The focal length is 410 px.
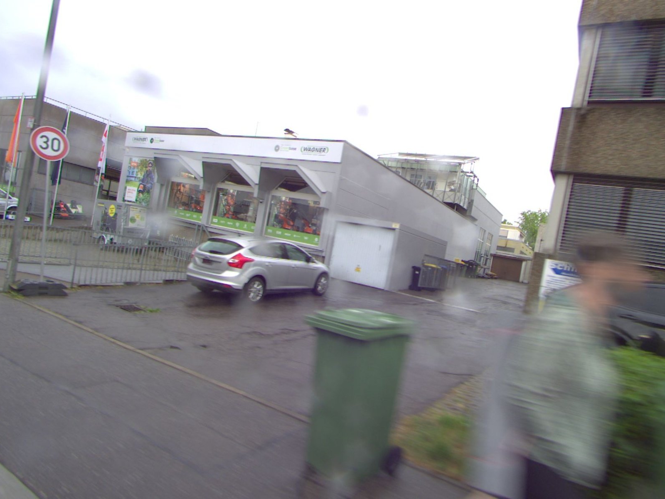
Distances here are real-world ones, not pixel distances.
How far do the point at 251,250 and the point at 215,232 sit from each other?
1108cm

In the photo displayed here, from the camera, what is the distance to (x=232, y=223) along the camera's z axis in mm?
19885

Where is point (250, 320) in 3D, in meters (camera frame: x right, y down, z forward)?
(-1.59, 1.33, 8.05)

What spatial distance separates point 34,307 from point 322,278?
6.46 meters

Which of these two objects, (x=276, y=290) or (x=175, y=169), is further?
(x=175, y=169)

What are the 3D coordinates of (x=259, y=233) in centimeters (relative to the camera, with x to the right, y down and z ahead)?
(-327, -67, 1861)

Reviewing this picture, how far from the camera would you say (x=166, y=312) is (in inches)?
319

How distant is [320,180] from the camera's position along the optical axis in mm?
16811

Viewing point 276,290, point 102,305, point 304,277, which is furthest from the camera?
point 304,277

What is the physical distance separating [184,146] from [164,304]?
14807mm

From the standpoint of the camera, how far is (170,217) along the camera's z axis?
70.8 feet

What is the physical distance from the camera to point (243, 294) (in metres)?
9.07

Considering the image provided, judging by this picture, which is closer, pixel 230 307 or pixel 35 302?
pixel 35 302

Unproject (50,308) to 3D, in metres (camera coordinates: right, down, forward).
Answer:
(-4.68, 0.95, 7.07)

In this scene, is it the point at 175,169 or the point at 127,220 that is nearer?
the point at 127,220

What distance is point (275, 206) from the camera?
1921 cm

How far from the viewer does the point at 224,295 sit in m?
10.1

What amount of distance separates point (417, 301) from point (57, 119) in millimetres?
30002

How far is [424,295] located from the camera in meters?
15.5

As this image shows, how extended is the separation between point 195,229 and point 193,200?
14.1 feet

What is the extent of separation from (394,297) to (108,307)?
8304 mm

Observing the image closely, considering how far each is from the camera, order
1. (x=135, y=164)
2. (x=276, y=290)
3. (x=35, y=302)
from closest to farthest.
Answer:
(x=35, y=302) < (x=276, y=290) < (x=135, y=164)

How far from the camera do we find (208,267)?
9.27 m
